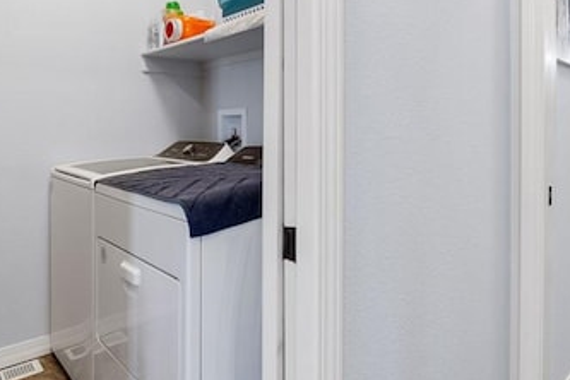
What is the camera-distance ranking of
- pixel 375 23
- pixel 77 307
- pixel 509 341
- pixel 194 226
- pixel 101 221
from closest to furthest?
1. pixel 375 23
2. pixel 194 226
3. pixel 509 341
4. pixel 101 221
5. pixel 77 307

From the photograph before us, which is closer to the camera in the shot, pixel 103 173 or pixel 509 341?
pixel 509 341

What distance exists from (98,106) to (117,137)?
0.18 metres

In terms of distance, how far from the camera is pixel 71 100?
7.31ft

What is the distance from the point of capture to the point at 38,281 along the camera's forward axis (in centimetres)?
227

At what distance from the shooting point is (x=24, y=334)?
227 cm

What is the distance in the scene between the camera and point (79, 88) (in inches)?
88.3

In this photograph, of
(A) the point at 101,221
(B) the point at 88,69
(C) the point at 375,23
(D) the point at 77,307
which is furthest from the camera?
(B) the point at 88,69

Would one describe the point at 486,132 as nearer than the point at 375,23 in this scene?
No

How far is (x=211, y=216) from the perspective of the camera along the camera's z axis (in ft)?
3.62

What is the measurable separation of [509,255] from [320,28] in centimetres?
96

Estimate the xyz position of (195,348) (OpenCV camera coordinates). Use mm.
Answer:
(-200, 360, 1134)

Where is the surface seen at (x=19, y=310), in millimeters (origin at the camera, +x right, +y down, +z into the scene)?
(-1186, 518, 2244)

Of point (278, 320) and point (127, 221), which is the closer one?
point (278, 320)

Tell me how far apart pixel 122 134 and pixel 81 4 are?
68 cm

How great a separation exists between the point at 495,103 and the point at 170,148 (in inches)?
71.3

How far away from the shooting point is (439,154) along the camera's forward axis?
97 cm

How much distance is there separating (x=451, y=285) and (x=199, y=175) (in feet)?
2.66

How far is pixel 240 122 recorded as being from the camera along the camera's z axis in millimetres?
2281

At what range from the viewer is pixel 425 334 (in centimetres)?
101

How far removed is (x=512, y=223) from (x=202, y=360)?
0.92 meters

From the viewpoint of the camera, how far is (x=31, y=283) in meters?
2.26

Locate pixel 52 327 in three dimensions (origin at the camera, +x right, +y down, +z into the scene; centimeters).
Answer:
(-105, 61, 228)
